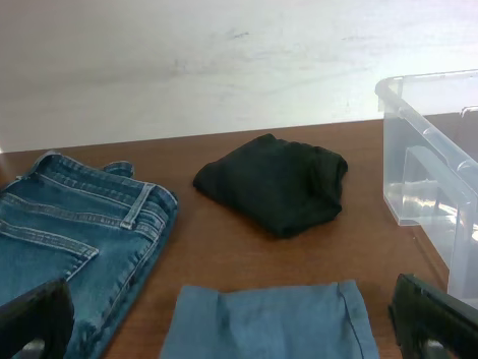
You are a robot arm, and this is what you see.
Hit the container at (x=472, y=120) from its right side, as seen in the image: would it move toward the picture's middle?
Yes
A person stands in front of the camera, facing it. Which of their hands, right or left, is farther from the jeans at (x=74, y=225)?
Left
